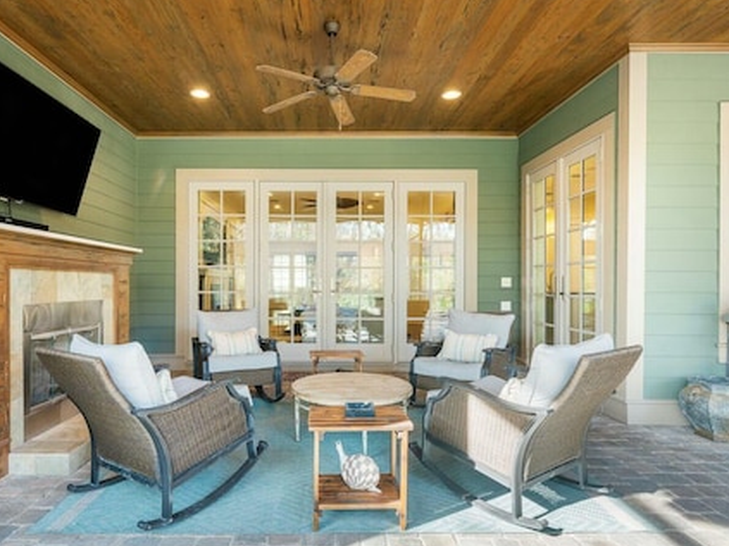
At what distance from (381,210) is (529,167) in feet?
6.17

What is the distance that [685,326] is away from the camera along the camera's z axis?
4.07 metres

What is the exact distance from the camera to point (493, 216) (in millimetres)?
6201

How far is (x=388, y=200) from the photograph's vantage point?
610 cm

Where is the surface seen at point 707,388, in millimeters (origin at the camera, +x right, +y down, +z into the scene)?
(2580, 887, 3673)

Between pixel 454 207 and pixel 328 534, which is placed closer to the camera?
pixel 328 534

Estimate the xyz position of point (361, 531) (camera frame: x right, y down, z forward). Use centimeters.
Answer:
(-3, 125, 216)

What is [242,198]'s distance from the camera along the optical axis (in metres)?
5.95

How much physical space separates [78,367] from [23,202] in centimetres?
216

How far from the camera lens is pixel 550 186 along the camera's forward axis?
547 centimetres

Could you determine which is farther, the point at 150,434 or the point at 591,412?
the point at 591,412

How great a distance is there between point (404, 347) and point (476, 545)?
13.1 feet

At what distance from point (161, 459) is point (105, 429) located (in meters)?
0.42

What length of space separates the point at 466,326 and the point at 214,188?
367 cm

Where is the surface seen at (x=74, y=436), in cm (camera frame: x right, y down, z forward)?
(-199, 112, 291)

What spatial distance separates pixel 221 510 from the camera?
2.30 m

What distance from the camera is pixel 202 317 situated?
4487 mm

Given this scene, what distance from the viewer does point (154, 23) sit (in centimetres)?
330

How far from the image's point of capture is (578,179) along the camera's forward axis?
488 centimetres

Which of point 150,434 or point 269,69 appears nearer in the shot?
point 150,434

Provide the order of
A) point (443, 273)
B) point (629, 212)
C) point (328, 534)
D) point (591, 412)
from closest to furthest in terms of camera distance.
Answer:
point (328, 534), point (591, 412), point (629, 212), point (443, 273)

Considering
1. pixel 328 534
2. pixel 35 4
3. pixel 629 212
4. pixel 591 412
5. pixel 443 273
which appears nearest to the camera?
pixel 328 534

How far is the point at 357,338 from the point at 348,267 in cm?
95
